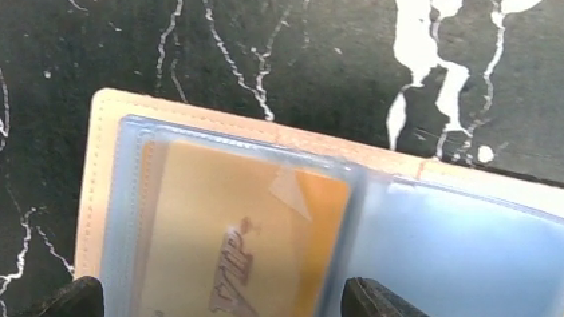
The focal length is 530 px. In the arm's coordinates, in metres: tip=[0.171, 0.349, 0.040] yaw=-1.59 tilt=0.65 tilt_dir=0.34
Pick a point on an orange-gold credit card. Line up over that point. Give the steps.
Orange-gold credit card: at (231, 277)
Spot straight below the gripper: (234, 270)
Error right in the image ≈ -0.001 m
Error up in the image ≈ -0.002 m
Image right, in the arm's axes = (cos(yaw), sin(yaw)) = (cos(-1.59), sin(-1.59)) = (-0.019, -1.000)
Image up, in the arm's axes = (-sin(yaw), cos(yaw)) = (1.000, -0.019)
Move = error right × image right + error up × image up = -0.001 × (-0.019, -1.000) + (-0.002) × (1.000, -0.019) = (-0.002, 0.001) m
Target = tip + move = (0.171, 0.349) + (-0.002, 0.001) = (0.169, 0.350) m
Length of the move = √((-0.002)² + 0.001²) = 0.002 m
Already lined up (within 0.02 m)? 0.002 < 0.02, so yes
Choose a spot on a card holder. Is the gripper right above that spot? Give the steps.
Card holder: at (101, 185)
Spot straight below the gripper: (234, 270)
Error right in the image ≈ -0.045 m
Error up in the image ≈ 0.024 m
Image right, in the arm's axes = (cos(yaw), sin(yaw)) = (cos(-1.59), sin(-1.59)) = (-0.019, -1.000)
Image up, in the arm's axes = (-sin(yaw), cos(yaw)) = (1.000, -0.019)
Move = error right × image right + error up × image up = -0.045 × (-0.019, -1.000) + 0.024 × (1.000, -0.019) = (0.025, 0.045) m
Target = tip + move = (0.171, 0.349) + (0.025, 0.045) = (0.196, 0.394) m
Length of the move = √(0.025² + 0.045²) = 0.051 m
Lined up (within 0.02 m)? 0.051 ≥ 0.02, so no
